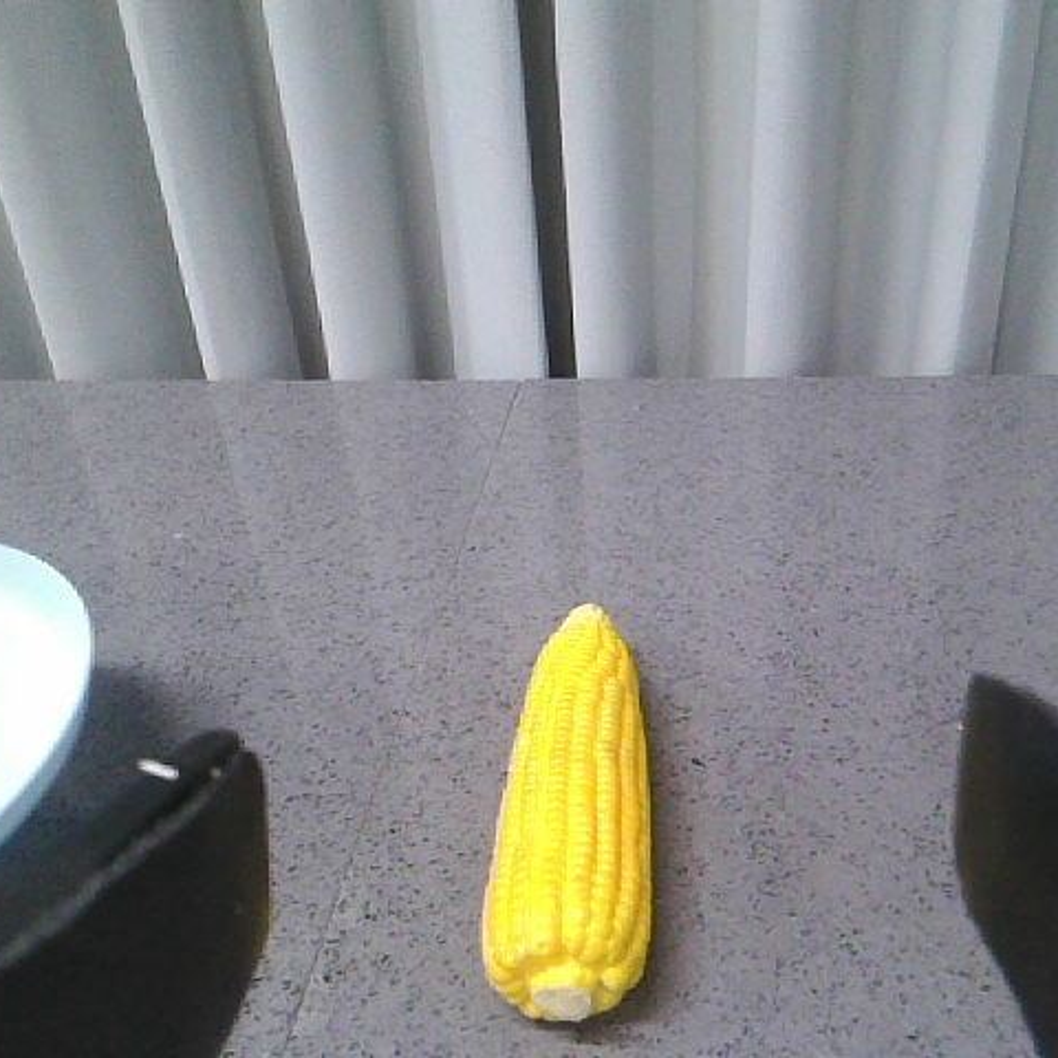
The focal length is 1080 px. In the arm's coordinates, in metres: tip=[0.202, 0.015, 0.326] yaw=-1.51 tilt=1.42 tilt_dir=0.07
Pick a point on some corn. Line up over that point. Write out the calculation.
Corn: pixel (571, 816)
Where the gripper would land: below the picture
Error right in the picture ≈ -0.027 m
Error up in the picture ≈ 0.163 m
Picture right, in the arm's axes = (cos(yaw), sin(yaw)) = (cos(-1.51), sin(-1.51)) = (0.061, -0.998)
Picture up, in the arm's axes = (-sin(yaw), cos(yaw)) = (0.998, 0.061)
Move = error right * picture right + error up * picture up = -0.027 * (0.061, -0.998) + 0.163 * (0.998, 0.061) = (0.161, 0.037) m
New position = tip + move = (0.202, 0.015) + (0.161, 0.037) = (0.363, 0.052) m
Length of the move = sqrt(0.161^2 + 0.037^2) = 0.165 m
Lined up before the move (within 0.02 m)? 0.165 >= 0.02, so no
